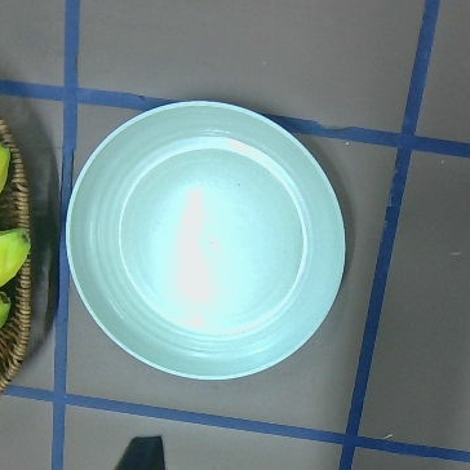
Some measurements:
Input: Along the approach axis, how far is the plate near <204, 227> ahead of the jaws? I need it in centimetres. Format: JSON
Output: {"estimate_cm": 29.2}
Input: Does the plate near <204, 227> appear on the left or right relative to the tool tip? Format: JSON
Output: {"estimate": "left"}
